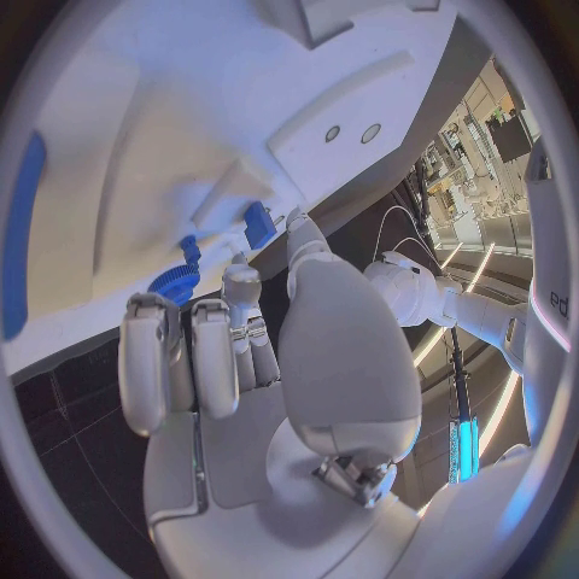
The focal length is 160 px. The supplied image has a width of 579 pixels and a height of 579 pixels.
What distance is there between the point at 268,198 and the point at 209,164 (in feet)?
0.211

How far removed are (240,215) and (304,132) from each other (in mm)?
72

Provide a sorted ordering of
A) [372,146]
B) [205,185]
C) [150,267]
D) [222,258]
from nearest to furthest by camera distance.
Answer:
[205,185] < [150,267] < [372,146] < [222,258]

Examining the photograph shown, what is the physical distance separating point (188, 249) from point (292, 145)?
99mm

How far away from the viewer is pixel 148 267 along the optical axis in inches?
4.24

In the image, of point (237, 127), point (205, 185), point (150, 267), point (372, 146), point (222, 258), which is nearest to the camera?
point (237, 127)

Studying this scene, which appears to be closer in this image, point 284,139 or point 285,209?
point 284,139

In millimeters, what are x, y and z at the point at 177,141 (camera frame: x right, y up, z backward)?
(-46, 51, -50)

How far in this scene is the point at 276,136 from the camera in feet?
0.265

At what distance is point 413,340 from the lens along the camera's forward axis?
1.111 m

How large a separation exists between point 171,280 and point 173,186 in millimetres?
91

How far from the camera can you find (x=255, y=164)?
3.70 inches

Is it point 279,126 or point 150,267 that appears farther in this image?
point 150,267

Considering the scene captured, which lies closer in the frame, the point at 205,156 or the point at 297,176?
the point at 205,156

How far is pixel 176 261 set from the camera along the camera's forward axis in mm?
133

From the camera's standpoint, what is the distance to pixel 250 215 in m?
0.124

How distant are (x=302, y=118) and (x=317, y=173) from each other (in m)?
0.061

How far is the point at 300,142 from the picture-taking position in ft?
0.287

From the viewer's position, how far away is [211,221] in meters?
0.108

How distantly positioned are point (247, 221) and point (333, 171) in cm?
9.8

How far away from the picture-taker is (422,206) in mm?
485

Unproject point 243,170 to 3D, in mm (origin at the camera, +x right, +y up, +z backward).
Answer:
(-25, 57, -86)

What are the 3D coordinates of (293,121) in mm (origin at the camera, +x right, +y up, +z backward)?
(6, 79, -76)
